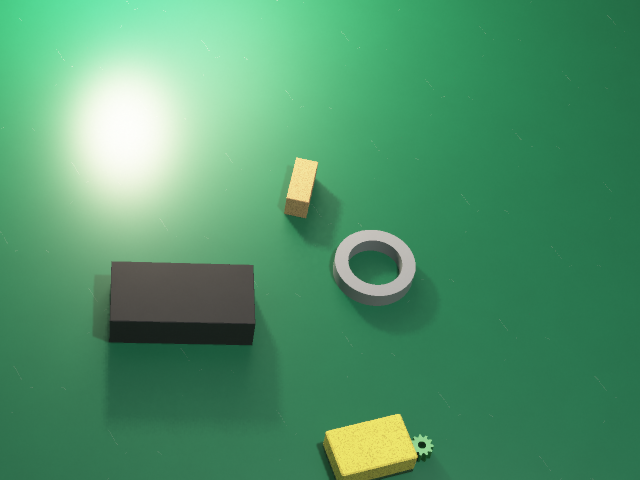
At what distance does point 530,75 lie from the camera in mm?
2586

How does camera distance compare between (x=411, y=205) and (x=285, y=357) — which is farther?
(x=411, y=205)

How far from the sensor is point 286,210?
236.1 centimetres

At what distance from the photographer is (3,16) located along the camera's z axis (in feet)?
8.31

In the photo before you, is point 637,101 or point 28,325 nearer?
point 28,325

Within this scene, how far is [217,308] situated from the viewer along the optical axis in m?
2.19

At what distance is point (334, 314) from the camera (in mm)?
2275

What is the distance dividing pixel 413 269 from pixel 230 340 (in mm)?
281

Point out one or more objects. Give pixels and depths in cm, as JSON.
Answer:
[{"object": "box", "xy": [182, 303], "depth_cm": 219.3}]

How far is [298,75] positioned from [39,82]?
38.9 centimetres

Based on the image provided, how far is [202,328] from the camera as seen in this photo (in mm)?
2190

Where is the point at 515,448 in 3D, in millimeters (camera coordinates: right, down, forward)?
(257, 274, 2180)

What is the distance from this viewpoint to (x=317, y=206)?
7.819 feet

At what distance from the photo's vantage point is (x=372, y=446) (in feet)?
6.93

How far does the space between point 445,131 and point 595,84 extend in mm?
270

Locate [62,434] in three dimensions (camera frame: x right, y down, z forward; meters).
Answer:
(-0.328, 0.248, 2.116)

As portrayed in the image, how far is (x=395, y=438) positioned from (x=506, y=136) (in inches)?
23.16
